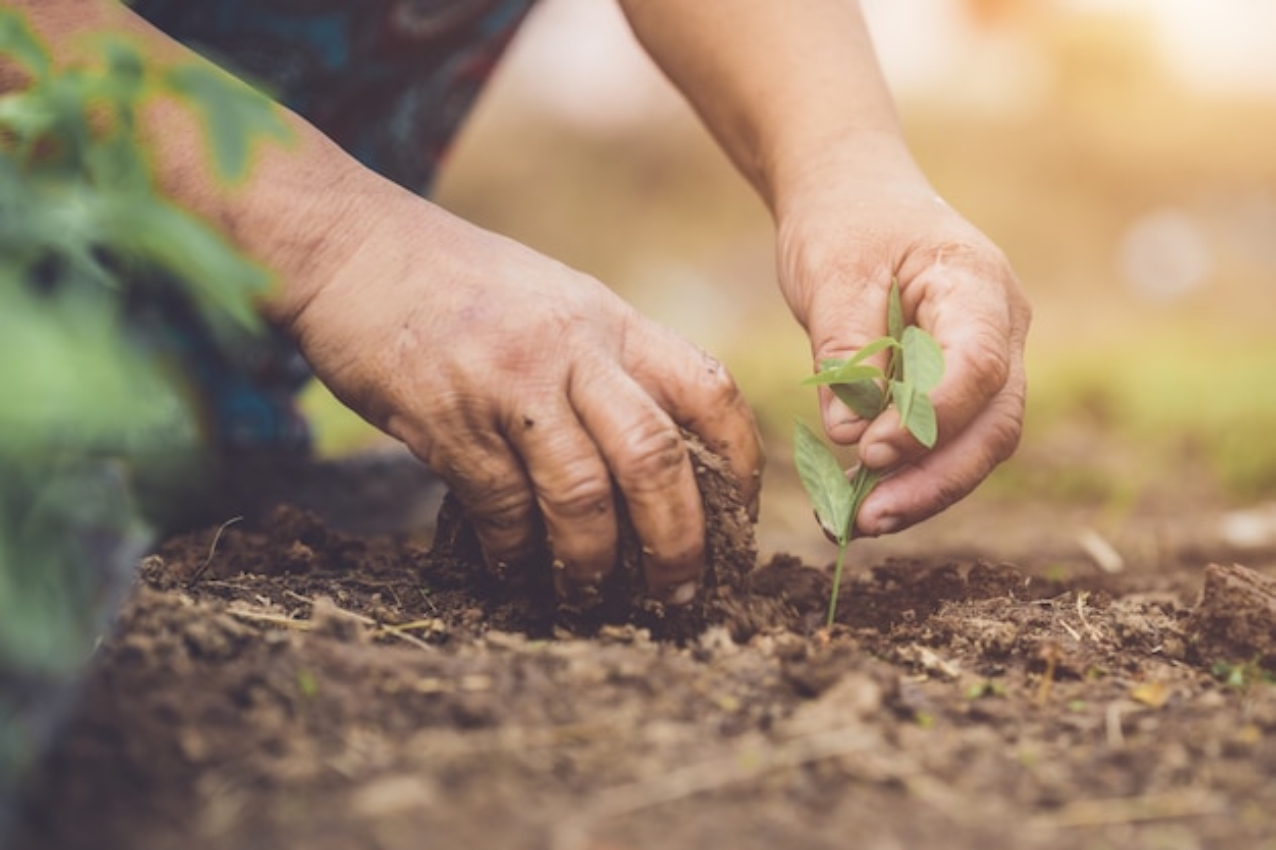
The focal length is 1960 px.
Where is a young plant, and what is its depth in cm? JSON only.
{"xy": [867, 404], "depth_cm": 72.1}
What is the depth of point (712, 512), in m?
0.71
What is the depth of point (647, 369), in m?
0.70
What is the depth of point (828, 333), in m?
0.75
